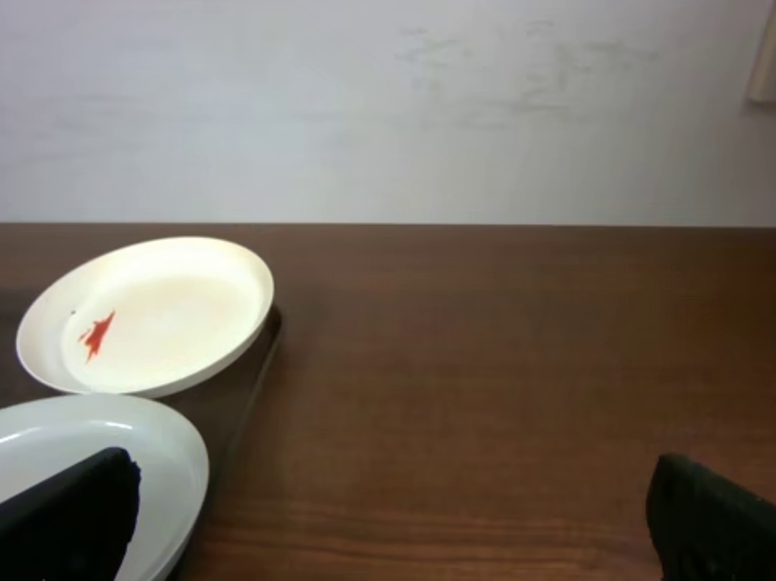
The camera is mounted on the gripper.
**Question:** How far forward must the end effector still travel before its fingertips draw even with the top plate @ (151,316)?
**Answer:** Approx. 31.5cm.

**Question:** For alignment with the top plate @ (151,316), would you move the gripper left or right?
**Answer:** Left.

